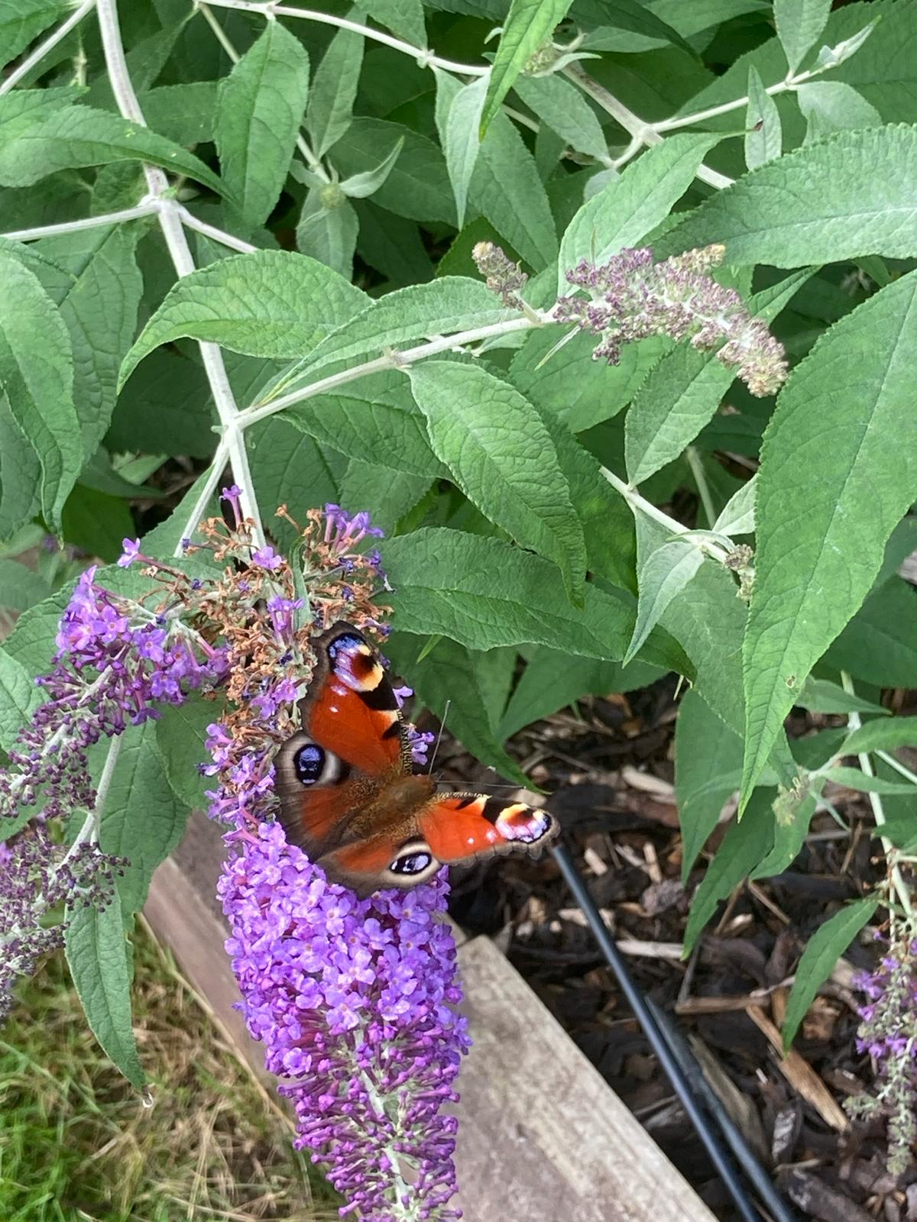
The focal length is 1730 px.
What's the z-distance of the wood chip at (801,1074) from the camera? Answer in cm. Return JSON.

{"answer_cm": 60.5}

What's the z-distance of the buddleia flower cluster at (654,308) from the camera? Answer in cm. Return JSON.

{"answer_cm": 30.0}

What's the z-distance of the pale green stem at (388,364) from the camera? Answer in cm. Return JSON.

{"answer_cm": 35.5}

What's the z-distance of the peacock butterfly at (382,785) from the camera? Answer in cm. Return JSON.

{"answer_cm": 37.5}

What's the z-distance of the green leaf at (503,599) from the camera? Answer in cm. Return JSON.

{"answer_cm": 37.3}

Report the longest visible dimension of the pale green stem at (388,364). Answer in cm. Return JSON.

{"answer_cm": 6.6}

